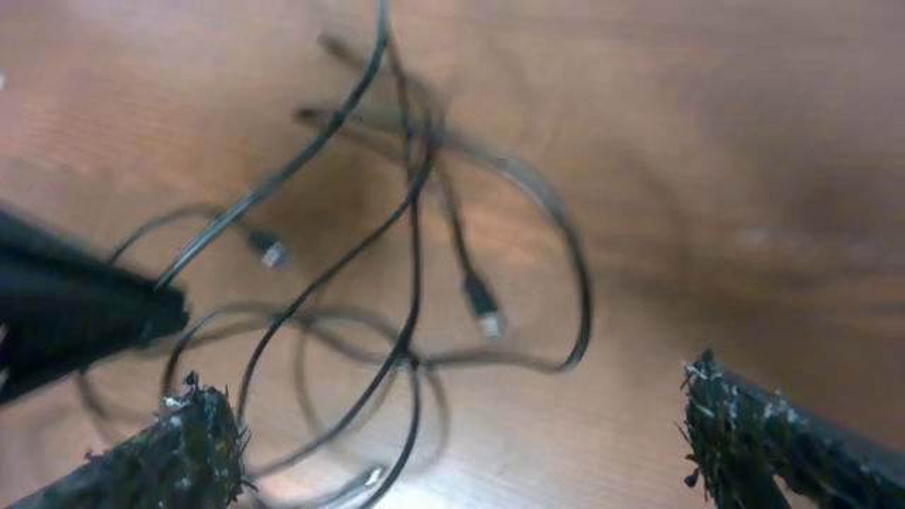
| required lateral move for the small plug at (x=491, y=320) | right |
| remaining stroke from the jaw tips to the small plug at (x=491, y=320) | 18.4 cm |
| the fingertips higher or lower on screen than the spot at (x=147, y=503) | higher |
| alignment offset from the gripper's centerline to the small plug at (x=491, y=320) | right 2.7 cm and down 9.4 cm |
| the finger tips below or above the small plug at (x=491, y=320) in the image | below |
